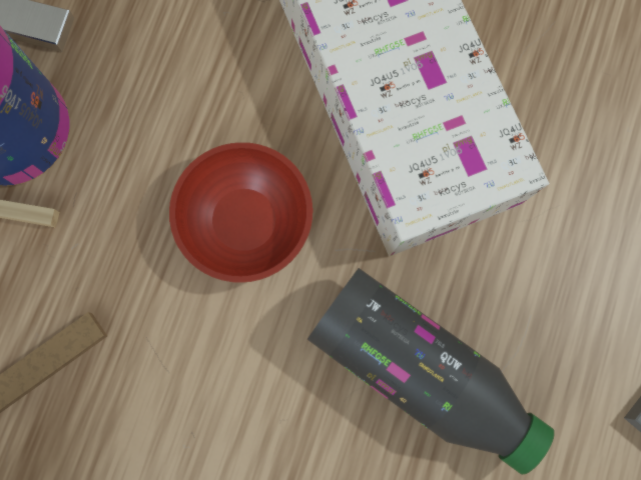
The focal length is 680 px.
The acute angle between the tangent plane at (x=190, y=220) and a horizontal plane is 46 deg.
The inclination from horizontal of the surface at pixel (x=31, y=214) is 0 deg.
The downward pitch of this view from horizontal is 79 deg.
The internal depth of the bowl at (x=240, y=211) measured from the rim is 2.3 centimeters.
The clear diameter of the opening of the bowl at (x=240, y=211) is 7.5 centimeters.
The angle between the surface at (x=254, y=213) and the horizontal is 0 deg.
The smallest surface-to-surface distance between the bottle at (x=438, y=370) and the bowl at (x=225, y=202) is 3.2 centimeters.
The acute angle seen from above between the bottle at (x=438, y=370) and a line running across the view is 36 deg.
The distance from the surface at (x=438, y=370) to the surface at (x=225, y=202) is 16.0 centimeters.
